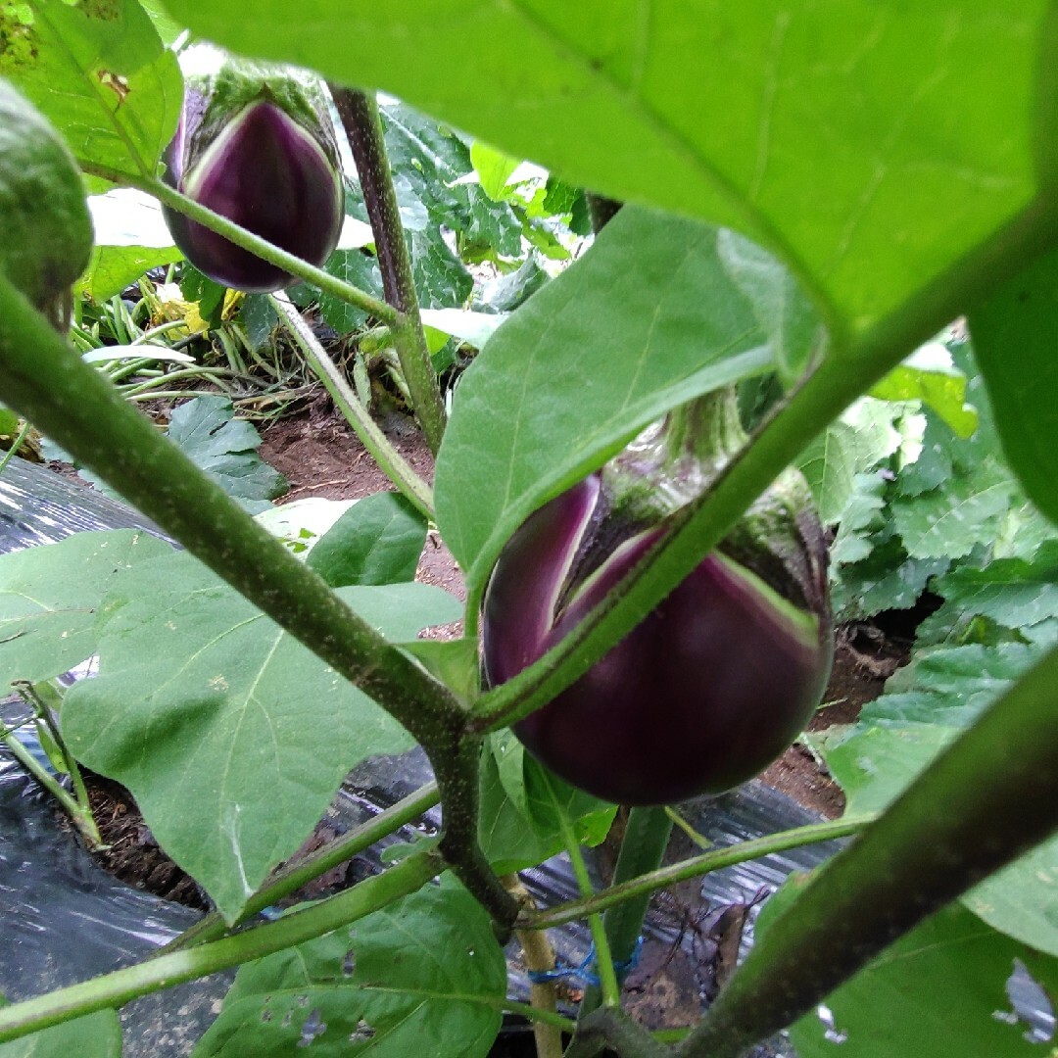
<question>Could you estimate how far the green leaf at x=227, y=717 is from the camera?
A) 34.0 centimeters
B) 16.7 centimeters</question>
<answer>A)</answer>
<question>Point x=289, y=754: more than 20 centimeters from the lens or not?
A) Yes
B) No</question>
<answer>A)</answer>
<question>Could you tell me how far apart the purple eggplant at x=676, y=655 and the green leaf at x=227, y=717 really are?
A) 7.3 centimeters
B) 13.9 centimeters</question>
<answer>B)</answer>
<question>Camera-to-purple eggplant at x=676, y=655 range?
A) 27.1 centimeters
B) 73.7 centimeters
C) 16.4 centimeters
D) 44.7 centimeters</question>
<answer>A)</answer>
<question>Point x=333, y=61 is how far from the camera?
A) 18.9 centimeters
B) 10.1 centimeters
C) 5.4 centimeters</question>
<answer>A)</answer>
<question>Distance, point x=333, y=61 to point x=6, y=366?
A) 11.2 centimeters
B) 7.8 centimeters</question>
<answer>B)</answer>
<question>Let me know the depth of point x=945, y=257.
A) 9.9 centimeters
B) 20.1 centimeters</question>
<answer>B)</answer>
<question>camera to point x=6, y=366 distance pls
A) 21.0 centimeters
B) 11.7 centimeters</question>
<answer>A)</answer>
